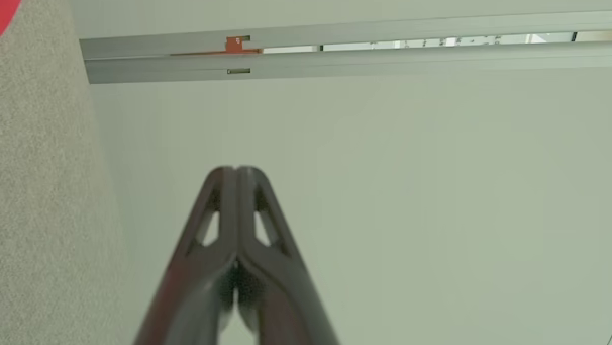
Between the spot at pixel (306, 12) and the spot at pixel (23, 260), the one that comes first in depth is the spot at pixel (23, 260).
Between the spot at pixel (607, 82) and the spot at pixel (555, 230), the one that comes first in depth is the spot at pixel (607, 82).
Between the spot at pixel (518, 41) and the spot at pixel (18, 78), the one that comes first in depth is the spot at pixel (18, 78).
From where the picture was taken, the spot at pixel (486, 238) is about 920 millimetres away.
